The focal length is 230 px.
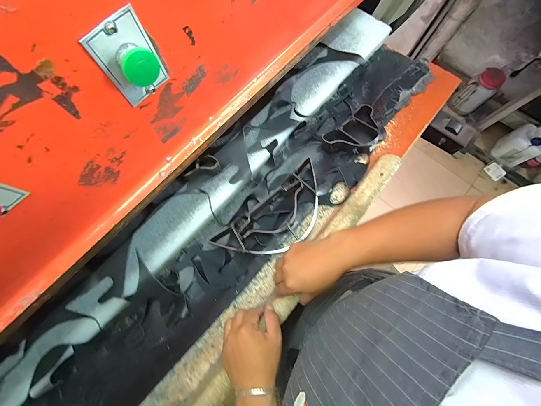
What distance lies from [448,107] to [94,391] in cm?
241.3

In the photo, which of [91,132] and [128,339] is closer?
[91,132]

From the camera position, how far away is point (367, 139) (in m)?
0.502

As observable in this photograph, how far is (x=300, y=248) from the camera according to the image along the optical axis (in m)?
0.355

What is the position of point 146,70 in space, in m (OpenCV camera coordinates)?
(-0.134, -0.143, 0.251)

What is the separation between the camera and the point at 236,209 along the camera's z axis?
495 millimetres

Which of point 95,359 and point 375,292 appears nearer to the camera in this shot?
point 375,292

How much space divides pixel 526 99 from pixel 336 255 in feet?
6.812

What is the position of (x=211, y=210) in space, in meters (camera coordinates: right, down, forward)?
(-0.119, 0.014, 0.463)

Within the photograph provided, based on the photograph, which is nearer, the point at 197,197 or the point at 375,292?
the point at 375,292

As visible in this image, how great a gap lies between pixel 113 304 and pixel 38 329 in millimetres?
134

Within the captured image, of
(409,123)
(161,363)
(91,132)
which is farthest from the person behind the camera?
(409,123)

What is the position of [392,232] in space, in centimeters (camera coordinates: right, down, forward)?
(17.1, 4.2, 32.3)

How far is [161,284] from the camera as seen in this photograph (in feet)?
1.405

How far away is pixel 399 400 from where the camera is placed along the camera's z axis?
165mm

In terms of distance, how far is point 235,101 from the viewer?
0.450 m

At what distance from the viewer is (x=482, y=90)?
4.994 ft

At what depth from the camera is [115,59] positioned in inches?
9.52

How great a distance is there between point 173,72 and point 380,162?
0.405 meters

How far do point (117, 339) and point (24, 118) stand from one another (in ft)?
1.269

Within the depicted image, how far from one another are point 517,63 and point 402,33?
28.47 inches

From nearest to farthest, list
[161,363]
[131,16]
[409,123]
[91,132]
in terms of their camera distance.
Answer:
[131,16]
[91,132]
[161,363]
[409,123]

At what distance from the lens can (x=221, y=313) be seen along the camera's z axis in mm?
425
